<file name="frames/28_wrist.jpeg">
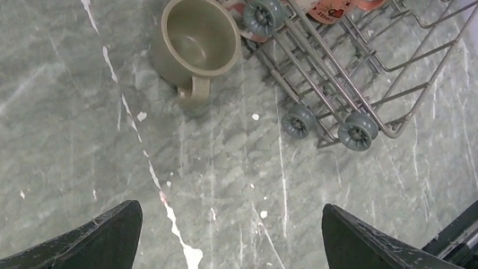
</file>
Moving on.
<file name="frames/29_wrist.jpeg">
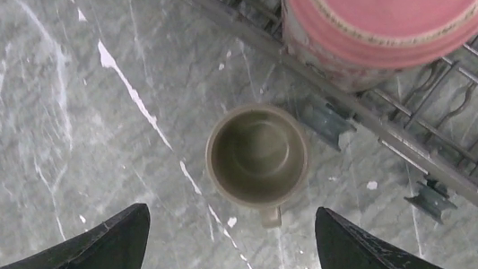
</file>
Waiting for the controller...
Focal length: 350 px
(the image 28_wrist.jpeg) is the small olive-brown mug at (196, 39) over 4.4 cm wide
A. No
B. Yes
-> B. Yes
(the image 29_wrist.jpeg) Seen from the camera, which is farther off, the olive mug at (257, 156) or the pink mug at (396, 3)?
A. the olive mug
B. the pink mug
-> A. the olive mug
